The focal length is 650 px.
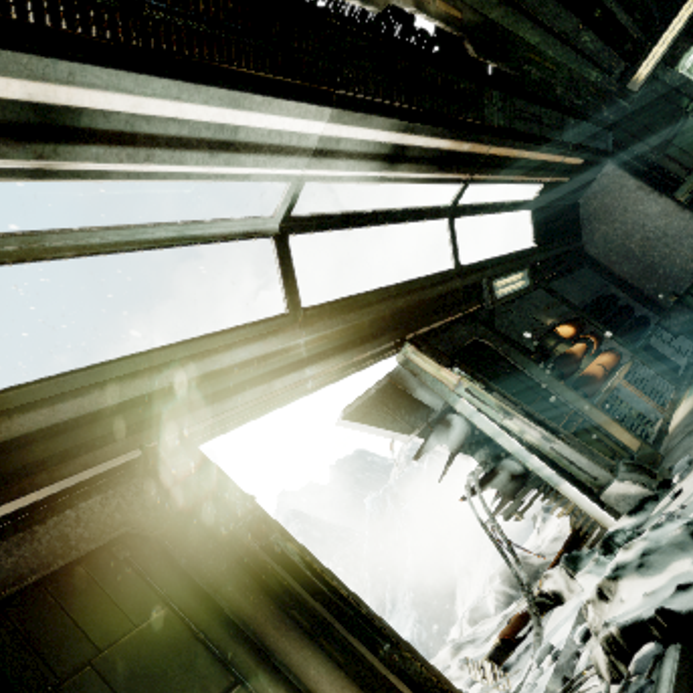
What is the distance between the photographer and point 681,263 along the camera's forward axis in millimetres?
13669

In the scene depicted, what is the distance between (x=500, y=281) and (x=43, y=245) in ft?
23.7

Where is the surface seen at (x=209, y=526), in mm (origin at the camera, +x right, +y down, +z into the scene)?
(-761, 991, 3409)

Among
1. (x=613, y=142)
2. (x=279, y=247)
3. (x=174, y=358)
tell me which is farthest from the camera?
(x=613, y=142)

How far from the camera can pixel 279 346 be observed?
196 inches

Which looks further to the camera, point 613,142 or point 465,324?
point 613,142

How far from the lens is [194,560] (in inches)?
128

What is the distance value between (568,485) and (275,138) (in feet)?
13.5

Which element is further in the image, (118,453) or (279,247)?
(279,247)

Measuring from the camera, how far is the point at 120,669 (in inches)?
102

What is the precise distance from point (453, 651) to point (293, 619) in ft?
18.9

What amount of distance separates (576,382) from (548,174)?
12.4ft

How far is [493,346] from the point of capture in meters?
7.86

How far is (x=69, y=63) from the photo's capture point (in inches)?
113

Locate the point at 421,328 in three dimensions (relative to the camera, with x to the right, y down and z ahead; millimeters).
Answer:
(771, -161, 7229)

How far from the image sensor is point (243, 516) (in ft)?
11.2

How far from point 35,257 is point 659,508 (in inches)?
206

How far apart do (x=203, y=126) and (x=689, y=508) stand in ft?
14.1

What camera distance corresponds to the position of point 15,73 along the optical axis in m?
2.68

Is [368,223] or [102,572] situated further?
[368,223]

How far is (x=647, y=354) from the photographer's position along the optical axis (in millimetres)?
11139

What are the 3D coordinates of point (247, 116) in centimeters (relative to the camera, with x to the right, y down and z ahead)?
(-61, -134, 407)

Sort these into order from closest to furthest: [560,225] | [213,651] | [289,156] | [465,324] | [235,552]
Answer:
[213,651] → [235,552] → [289,156] → [465,324] → [560,225]
